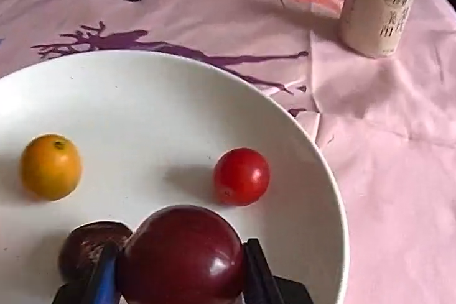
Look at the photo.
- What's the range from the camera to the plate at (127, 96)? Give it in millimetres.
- 260 millimetres
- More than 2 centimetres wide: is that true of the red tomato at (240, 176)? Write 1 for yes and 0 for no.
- 1
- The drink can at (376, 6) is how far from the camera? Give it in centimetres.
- 29.0 centimetres
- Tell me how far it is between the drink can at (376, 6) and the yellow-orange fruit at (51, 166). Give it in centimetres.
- 29.2 centimetres
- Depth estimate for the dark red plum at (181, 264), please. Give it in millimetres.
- 104 millimetres
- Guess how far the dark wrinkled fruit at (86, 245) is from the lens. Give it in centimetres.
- 17.2 centimetres
